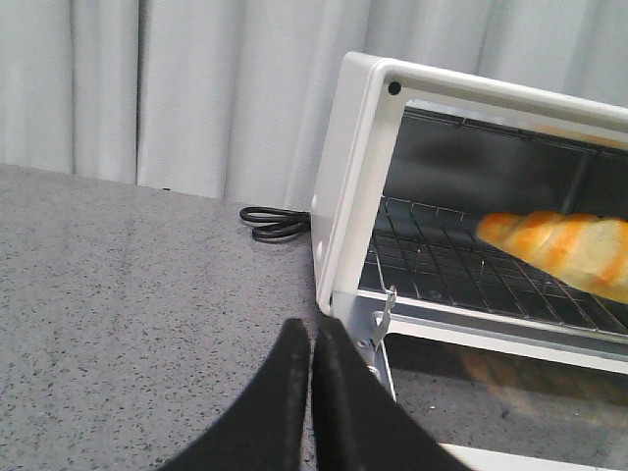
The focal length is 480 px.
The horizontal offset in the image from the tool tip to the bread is 18.9 cm to the right.
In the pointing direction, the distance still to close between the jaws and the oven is 41.2 cm.
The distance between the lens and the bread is 33.9 cm.
